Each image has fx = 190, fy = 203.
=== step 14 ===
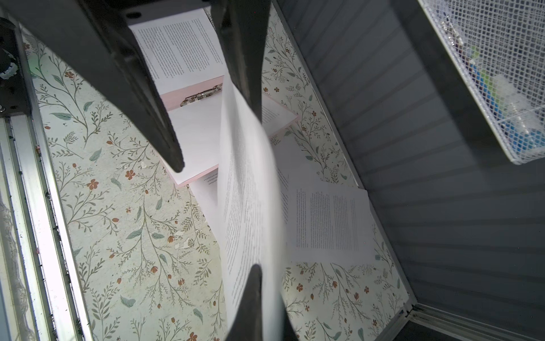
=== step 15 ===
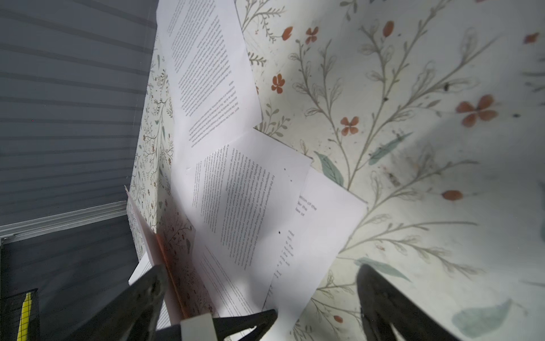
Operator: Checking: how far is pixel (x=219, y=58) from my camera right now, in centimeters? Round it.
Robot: 24 centimetres
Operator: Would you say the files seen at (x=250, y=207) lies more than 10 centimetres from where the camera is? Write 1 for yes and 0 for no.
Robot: 1
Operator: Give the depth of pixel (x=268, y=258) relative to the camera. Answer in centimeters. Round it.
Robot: 22 centimetres
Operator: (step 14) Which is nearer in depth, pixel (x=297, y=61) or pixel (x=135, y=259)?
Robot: Pixel (x=135, y=259)
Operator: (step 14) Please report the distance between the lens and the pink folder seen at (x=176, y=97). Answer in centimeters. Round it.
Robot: 49 centimetres
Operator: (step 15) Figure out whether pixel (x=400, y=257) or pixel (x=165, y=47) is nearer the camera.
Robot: Pixel (x=400, y=257)
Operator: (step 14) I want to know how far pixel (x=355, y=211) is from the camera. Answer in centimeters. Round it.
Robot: 59 centimetres
